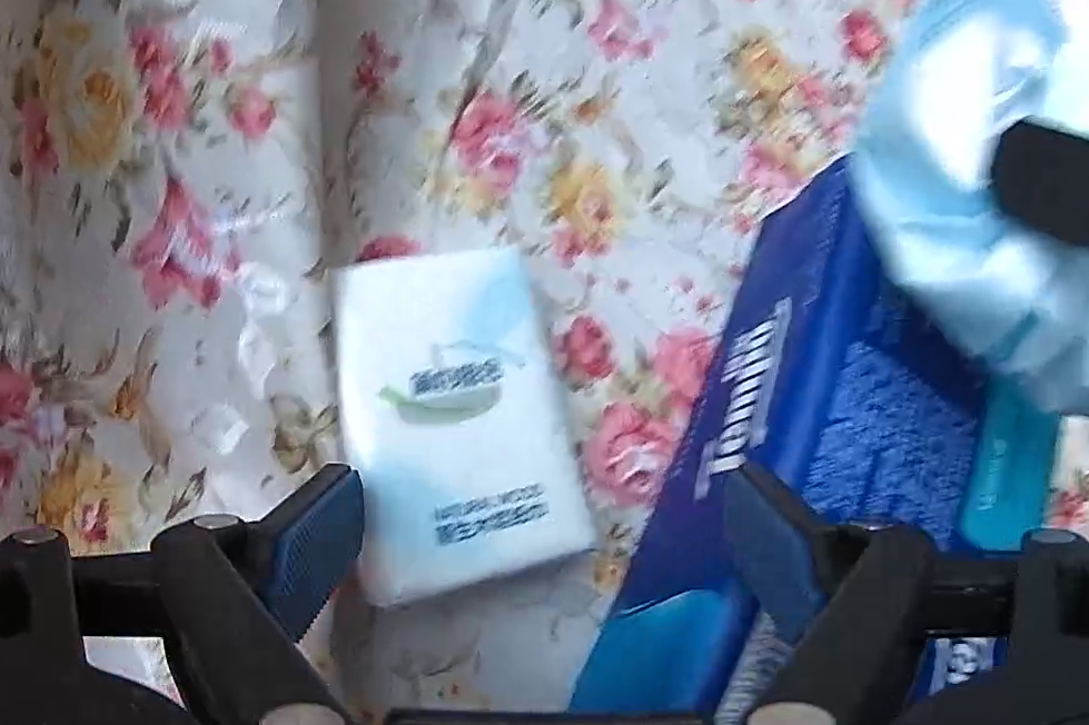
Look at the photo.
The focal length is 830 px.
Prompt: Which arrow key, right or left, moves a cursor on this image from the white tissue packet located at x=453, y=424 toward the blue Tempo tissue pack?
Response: right

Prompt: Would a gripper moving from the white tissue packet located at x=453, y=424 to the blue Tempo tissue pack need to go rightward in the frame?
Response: yes

